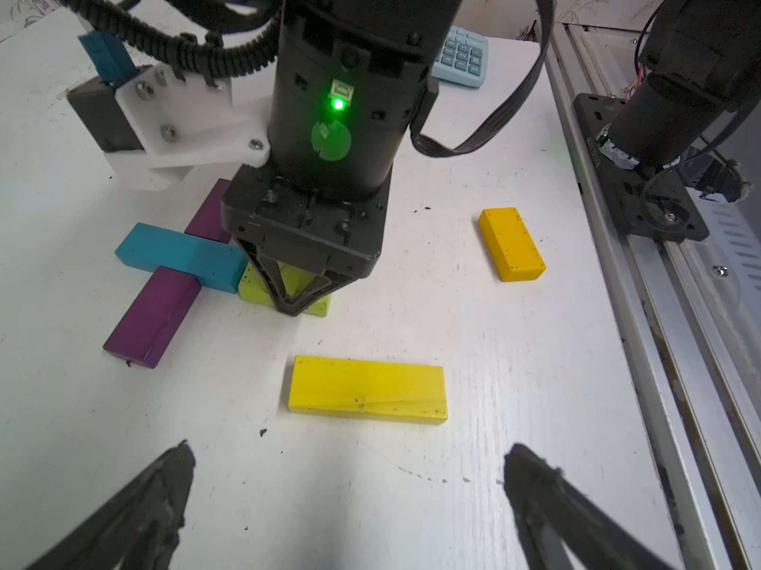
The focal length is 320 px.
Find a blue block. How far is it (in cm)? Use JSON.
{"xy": [154, 248], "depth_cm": 23.0}
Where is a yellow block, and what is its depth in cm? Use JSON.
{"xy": [351, 388], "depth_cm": 18.5}
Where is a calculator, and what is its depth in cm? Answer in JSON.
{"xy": [459, 66], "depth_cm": 38.3}
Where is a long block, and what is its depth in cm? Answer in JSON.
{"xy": [141, 335], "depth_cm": 19.6}
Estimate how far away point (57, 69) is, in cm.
38.4
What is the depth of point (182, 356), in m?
0.204
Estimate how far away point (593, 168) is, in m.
0.318
